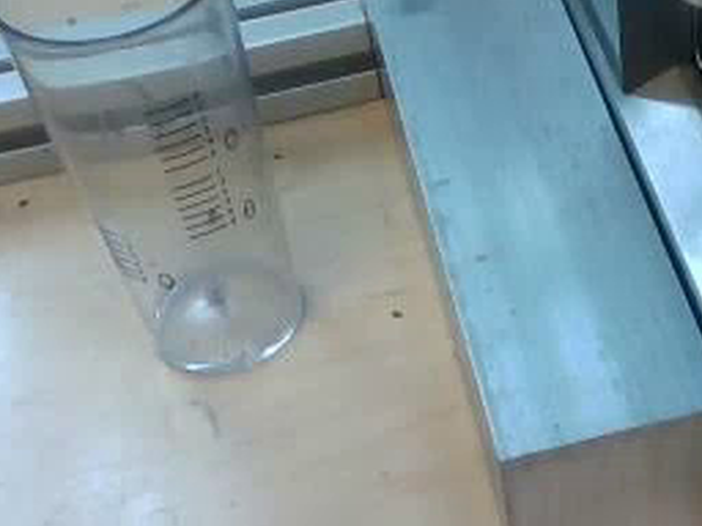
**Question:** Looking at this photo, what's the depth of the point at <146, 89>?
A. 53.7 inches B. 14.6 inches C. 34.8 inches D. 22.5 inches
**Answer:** B.

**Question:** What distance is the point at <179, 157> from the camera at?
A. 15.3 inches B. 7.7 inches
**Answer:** A.

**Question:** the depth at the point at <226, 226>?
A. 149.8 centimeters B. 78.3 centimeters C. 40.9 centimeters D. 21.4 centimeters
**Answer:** C.

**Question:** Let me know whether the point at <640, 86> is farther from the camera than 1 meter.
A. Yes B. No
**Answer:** B.

